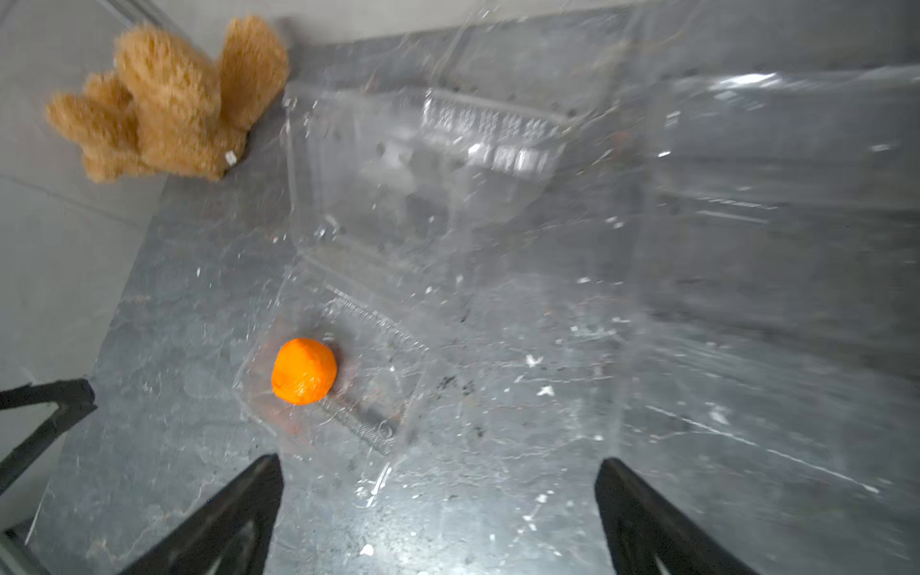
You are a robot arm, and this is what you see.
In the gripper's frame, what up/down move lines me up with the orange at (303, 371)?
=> 102 mm down
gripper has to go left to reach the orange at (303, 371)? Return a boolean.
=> True
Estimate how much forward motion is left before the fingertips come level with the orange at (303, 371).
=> Approximately 163 mm
